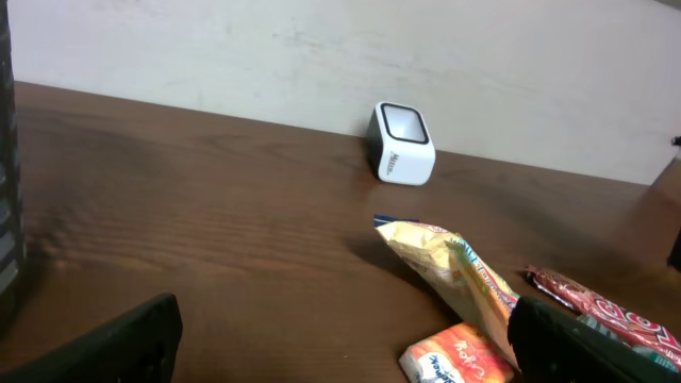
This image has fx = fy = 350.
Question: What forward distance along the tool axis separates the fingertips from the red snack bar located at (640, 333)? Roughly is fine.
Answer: roughly 19cm

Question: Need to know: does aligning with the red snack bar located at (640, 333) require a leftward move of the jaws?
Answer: nope

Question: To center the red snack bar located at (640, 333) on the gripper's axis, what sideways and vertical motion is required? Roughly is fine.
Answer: right 31cm / down 22cm

